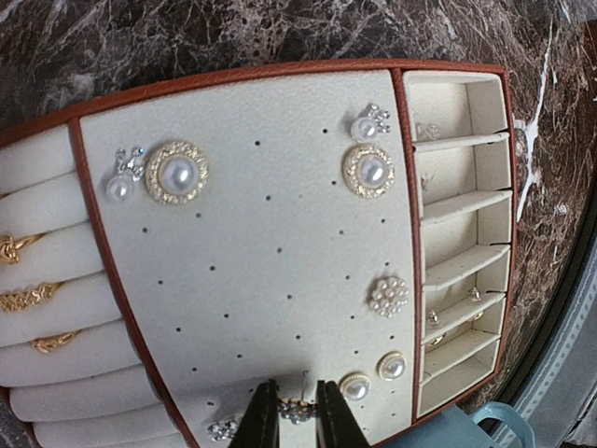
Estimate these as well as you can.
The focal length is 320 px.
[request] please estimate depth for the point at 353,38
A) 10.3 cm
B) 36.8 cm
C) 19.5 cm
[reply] A
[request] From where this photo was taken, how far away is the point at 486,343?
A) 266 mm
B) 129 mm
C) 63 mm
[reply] B
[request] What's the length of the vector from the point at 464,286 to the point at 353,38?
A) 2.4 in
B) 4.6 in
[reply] B
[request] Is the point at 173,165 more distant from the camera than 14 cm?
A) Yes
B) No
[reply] B
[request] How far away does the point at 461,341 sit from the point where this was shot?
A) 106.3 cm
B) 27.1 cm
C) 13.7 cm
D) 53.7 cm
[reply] C
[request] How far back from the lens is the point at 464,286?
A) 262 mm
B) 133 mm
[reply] B
